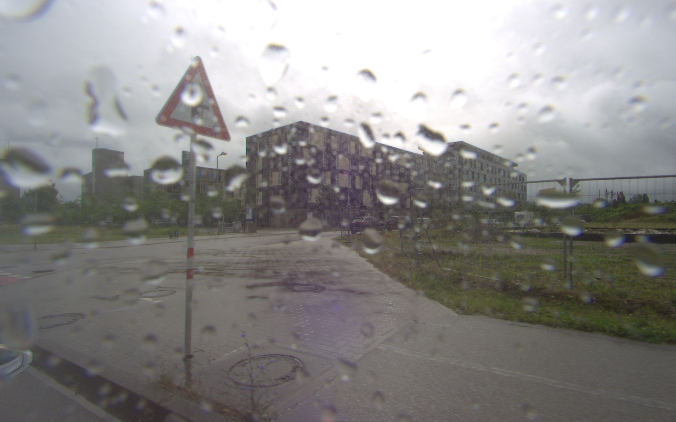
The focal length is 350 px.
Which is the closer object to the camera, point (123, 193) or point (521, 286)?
point (521, 286)

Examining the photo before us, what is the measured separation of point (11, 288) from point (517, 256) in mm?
14119

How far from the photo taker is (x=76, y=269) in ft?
34.3

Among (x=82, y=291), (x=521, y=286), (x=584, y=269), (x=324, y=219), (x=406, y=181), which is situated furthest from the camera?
(x=406, y=181)

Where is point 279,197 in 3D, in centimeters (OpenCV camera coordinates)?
(-993, -331, 5835)

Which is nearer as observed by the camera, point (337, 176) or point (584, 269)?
point (584, 269)

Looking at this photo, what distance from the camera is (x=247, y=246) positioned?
849 inches

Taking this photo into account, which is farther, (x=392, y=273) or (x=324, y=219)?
(x=324, y=219)

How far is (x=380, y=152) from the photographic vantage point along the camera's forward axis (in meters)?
69.5

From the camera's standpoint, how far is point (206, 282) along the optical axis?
24.6ft

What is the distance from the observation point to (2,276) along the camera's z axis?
30.6 ft

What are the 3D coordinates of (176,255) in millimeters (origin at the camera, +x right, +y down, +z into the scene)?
(-7184, 1640, 15370)

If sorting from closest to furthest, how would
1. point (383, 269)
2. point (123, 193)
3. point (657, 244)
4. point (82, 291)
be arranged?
point (82, 291) < point (383, 269) < point (657, 244) < point (123, 193)

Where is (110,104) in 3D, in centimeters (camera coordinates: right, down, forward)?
(-191, -91, 290)

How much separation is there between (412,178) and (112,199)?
58.0 m

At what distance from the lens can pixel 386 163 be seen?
71198 millimetres

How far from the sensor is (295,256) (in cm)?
1272

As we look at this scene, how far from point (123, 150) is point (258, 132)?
4.19ft

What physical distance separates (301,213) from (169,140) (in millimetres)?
51143

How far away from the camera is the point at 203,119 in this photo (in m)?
3.44

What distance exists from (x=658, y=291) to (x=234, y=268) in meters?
9.61

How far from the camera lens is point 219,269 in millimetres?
9744

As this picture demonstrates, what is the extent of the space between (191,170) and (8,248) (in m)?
21.8
